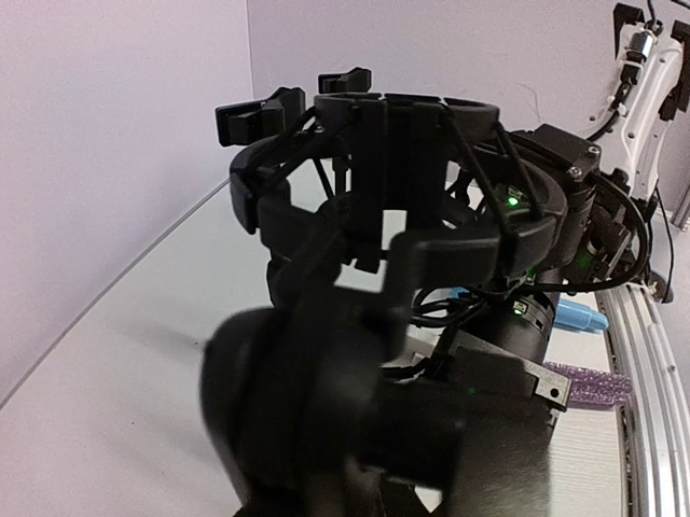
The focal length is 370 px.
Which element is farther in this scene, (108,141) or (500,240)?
(108,141)

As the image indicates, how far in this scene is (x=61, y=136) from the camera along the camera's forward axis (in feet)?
1.250

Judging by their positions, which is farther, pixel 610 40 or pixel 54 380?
pixel 610 40

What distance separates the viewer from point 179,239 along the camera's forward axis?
1.921 feet

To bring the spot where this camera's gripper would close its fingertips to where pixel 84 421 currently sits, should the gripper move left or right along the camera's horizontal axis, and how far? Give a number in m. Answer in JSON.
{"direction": "left", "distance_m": 0.282}

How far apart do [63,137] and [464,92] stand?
0.706 m

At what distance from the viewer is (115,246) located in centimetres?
52.2

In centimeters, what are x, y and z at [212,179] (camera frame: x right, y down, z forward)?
(-25.9, -15.5, 74.2)

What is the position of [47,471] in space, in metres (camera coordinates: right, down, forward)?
(-0.308, 0.235, 0.260)

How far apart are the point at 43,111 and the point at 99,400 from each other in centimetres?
36.5

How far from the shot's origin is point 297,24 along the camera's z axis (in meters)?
0.682

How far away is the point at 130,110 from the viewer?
488 millimetres

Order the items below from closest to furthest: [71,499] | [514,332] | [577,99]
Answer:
[514,332] → [71,499] → [577,99]

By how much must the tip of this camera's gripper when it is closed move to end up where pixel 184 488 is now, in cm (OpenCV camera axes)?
(-14.0, 16.8, 18.2)

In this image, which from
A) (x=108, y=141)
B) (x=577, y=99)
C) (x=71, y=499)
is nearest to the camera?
(x=71, y=499)

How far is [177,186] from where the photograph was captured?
2.104ft

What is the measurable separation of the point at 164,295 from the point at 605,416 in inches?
23.13

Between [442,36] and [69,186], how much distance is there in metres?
0.696

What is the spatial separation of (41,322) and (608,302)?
0.825m

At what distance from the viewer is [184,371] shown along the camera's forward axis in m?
0.383

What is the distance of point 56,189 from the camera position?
0.394m

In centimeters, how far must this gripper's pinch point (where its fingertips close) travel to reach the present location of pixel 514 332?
11.3

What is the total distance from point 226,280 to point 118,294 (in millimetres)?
173

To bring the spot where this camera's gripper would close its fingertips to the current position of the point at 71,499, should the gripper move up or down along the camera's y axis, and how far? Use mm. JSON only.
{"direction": "down", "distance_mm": 196}

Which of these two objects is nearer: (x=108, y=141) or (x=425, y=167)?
(x=425, y=167)

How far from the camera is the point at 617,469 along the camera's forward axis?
10.15 inches

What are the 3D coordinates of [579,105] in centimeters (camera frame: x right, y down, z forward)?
(49.3, -29.7, 58.6)
